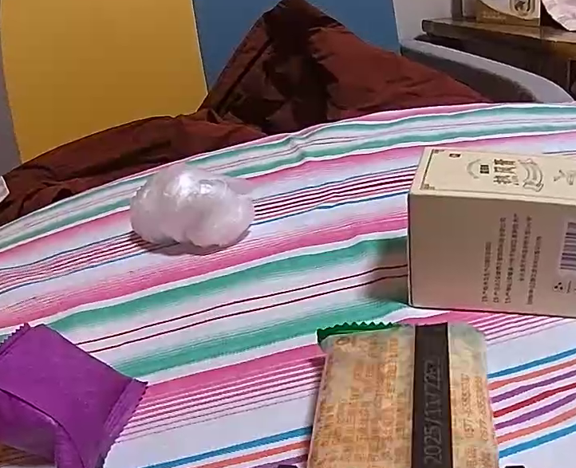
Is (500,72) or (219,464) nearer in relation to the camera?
(219,464)

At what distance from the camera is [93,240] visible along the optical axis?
29.7 cm

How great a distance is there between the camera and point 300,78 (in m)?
0.725

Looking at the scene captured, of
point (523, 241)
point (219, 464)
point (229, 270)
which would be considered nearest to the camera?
point (219, 464)

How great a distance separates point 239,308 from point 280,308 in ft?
0.058

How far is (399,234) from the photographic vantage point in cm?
23.5

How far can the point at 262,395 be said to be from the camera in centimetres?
15.8

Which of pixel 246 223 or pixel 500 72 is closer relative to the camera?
pixel 246 223

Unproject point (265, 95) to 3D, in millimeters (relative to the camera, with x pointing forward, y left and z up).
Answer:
(758, 43, 220)

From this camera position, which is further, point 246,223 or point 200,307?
point 246,223

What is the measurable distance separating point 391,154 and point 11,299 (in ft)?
0.846

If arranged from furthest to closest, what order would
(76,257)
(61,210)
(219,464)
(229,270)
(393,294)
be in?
(61,210) > (76,257) > (229,270) > (393,294) > (219,464)

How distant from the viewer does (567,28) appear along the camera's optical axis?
0.919 metres

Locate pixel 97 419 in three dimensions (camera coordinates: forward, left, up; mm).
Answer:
(142, 64, -55)

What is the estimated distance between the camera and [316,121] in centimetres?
72.5

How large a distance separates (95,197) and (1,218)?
1.637 ft

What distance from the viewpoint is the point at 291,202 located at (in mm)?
286

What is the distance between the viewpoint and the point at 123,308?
0.221 metres

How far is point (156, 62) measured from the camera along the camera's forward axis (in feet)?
2.736

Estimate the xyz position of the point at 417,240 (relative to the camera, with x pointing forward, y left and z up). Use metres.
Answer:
(0.173, -0.046, -0.002)

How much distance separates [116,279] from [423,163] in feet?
0.530

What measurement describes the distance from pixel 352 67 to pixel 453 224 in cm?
55.2

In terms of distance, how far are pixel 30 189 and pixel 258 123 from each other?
40.3cm
